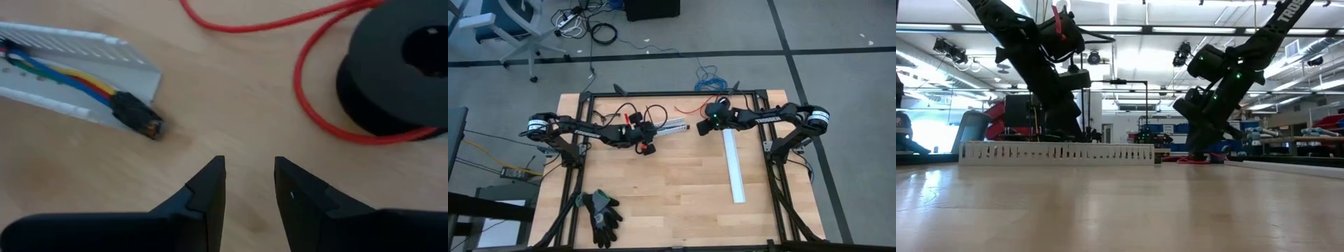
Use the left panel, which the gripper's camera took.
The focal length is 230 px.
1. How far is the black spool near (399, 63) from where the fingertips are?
about 7.9 centimetres
